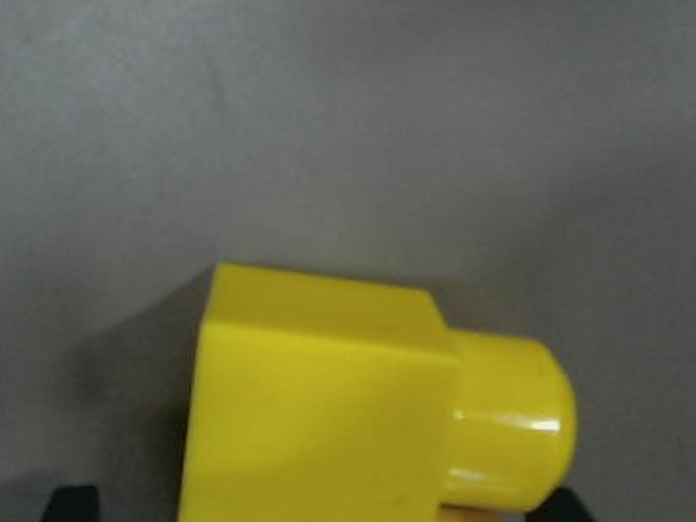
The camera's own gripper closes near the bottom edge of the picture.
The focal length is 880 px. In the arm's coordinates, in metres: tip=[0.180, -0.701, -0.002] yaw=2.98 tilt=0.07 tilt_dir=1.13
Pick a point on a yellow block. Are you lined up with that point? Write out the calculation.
Yellow block: pixel (347, 415)
Where the gripper would land: (320, 514)
Error right in the image ≈ 0.002 m
Error up in the image ≈ 0.032 m
Image right, in the arm's axes = (cos(yaw), sin(yaw)) = (cos(2.98), sin(2.98)) = (-0.987, 0.161)
Image up, in the arm's axes = (-sin(yaw), cos(yaw)) = (-0.161, -0.987)
Move = error right · image right + error up · image up = 0.002 · (-0.987, 0.161) + 0.032 · (-0.161, -0.987) = (-0.007, -0.031) m
Target = tip + move = (0.180, -0.701) + (-0.007, -0.031) = (0.173, -0.732) m
Length of the move = √((-0.007)² + (-0.031)²) = 0.032 m
Lined up (within 0.02 m)? 0.032 ≥ 0.02, so no
